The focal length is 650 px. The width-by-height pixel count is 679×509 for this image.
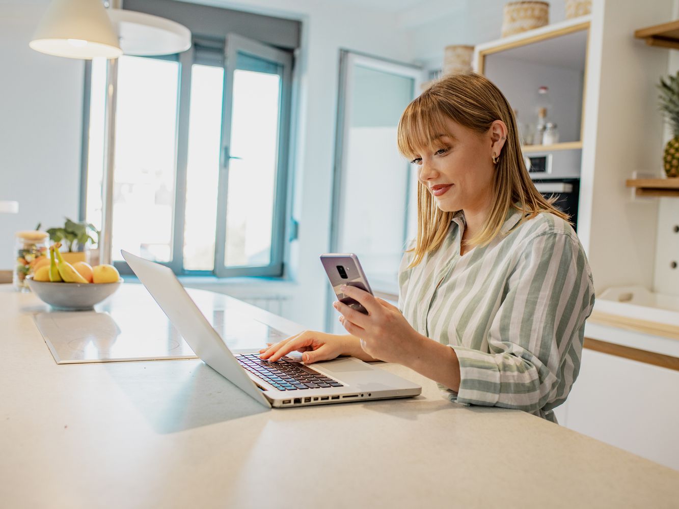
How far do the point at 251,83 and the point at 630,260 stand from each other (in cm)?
254

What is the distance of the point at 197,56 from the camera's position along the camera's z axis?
4.15 meters

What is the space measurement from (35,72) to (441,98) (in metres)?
3.04

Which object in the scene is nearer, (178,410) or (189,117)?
(178,410)

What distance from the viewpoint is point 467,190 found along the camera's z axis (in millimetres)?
1283

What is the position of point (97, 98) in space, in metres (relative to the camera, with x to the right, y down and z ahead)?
(-1.46, -0.94, 3.88)

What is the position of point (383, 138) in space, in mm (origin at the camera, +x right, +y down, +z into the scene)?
(306, -811, 4551)

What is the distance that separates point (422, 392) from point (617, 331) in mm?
1458

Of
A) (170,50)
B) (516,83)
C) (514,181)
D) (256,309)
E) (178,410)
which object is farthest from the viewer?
(516,83)

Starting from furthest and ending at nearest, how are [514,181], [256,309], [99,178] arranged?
[99,178], [256,309], [514,181]

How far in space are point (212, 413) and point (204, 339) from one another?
16 cm

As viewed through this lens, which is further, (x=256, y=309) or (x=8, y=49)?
(x=8, y=49)

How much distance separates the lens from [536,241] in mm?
1089

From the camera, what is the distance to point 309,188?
14.0 ft

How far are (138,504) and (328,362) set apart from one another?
2.05 feet

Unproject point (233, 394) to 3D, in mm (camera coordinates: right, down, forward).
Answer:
(-166, 219, 1007)

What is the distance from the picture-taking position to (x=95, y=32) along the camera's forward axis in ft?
6.02

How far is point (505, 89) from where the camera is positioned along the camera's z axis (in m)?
3.05

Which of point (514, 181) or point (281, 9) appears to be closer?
point (514, 181)

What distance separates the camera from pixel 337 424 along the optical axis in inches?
34.8

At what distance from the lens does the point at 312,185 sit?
4.27 meters

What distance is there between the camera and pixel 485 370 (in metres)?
1.01

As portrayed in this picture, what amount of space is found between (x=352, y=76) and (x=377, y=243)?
1.15m
